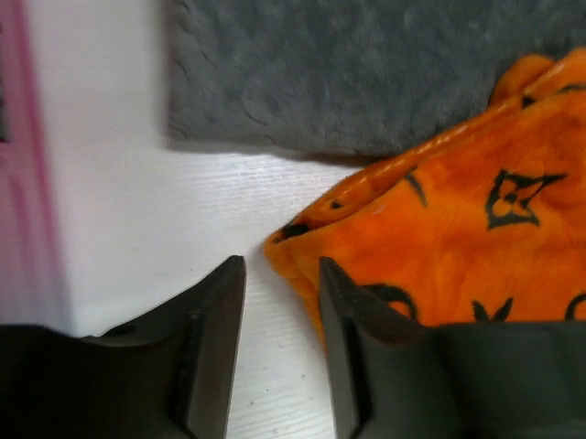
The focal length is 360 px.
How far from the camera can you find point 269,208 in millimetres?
232

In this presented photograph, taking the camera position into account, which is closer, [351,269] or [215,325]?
[215,325]

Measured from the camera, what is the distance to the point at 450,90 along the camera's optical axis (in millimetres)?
231

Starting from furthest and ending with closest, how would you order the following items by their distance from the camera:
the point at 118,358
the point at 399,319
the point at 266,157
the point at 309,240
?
the point at 266,157, the point at 309,240, the point at 399,319, the point at 118,358

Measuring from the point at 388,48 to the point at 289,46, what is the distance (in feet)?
0.216

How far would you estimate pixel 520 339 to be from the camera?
33mm

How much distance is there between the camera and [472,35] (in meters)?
0.238

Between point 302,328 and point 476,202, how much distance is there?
0.136m

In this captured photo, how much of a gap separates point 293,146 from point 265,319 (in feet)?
0.361

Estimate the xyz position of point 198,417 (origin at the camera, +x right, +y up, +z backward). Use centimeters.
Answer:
(-2.2, -4.3, -8.0)

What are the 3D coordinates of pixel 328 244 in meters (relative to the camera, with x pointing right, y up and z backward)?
(0.017, -0.011, -0.191)

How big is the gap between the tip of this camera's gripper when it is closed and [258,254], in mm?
80

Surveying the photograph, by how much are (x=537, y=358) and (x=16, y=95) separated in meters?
0.256

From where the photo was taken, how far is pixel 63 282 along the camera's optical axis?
0.198 m

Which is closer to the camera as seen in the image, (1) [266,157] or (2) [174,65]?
(2) [174,65]

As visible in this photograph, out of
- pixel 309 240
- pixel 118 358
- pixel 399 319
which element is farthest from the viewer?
pixel 309 240

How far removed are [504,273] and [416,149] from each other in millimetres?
105

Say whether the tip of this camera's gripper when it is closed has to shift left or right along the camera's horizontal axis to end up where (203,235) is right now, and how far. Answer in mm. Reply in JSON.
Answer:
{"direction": "left", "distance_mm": 50}

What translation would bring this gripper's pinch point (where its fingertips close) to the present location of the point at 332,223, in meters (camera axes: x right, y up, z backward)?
(0.026, 0.017, -0.045)

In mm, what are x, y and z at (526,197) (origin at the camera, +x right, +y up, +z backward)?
(154, 18, -237)

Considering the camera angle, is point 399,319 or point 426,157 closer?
point 399,319

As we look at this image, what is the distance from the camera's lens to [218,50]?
192 millimetres

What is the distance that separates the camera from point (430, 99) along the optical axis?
22.7cm

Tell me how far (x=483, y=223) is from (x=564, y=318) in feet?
0.346

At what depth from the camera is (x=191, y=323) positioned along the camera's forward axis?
0.081 m

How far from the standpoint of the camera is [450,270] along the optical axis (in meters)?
0.220

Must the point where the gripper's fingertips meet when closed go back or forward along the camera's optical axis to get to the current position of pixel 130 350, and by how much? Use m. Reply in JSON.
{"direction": "back", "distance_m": 0.102}
